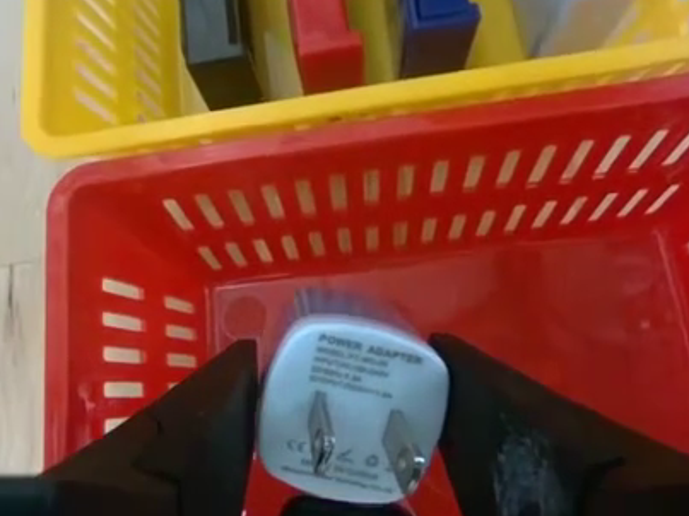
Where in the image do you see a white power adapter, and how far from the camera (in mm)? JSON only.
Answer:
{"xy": [347, 409], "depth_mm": 95}

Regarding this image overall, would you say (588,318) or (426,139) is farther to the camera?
(588,318)

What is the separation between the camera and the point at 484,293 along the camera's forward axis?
0.149 m

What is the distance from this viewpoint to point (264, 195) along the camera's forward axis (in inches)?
4.51

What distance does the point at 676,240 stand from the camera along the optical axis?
14.6cm

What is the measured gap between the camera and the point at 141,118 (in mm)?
143

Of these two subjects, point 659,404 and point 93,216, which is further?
point 659,404

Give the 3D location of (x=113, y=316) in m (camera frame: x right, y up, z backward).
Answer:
(-0.047, -0.012, -0.110)

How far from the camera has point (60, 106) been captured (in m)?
0.112

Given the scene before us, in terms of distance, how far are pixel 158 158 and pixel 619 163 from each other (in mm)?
94

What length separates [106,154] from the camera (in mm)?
105

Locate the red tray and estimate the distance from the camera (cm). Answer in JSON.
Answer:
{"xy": [139, 240], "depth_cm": 11.9}

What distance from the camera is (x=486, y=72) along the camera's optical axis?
10.5 centimetres

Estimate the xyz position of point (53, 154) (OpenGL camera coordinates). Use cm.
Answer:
(-5.7, 2.0, -10.4)

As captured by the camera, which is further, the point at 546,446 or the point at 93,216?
the point at 93,216

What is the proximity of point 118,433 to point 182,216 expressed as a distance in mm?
61

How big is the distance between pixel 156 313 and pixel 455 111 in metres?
0.078

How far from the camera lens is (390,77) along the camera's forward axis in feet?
0.535

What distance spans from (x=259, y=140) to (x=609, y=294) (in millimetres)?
100
